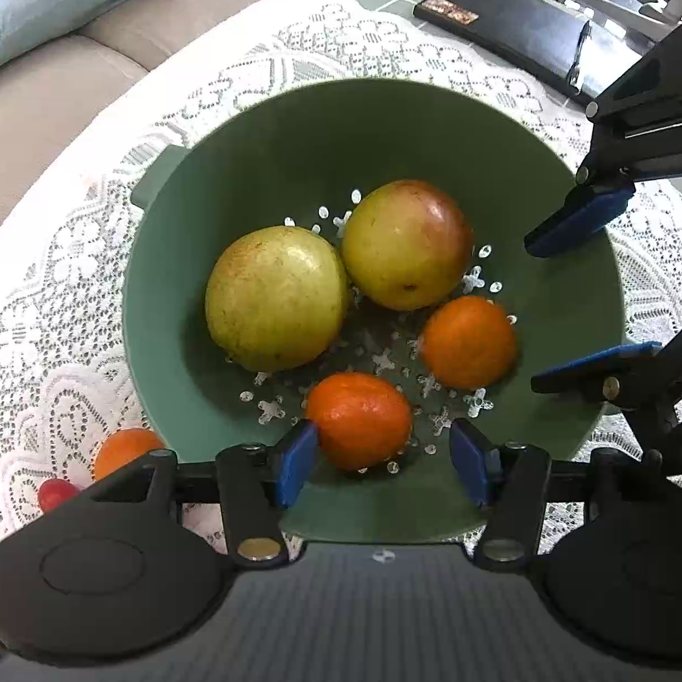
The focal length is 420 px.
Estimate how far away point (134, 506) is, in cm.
6.2
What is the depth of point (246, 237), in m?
0.17
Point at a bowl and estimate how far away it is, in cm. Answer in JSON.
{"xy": [565, 314], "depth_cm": 17.6}
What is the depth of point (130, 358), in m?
0.13
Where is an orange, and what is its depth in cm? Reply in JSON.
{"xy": [359, 420], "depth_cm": 16.3}
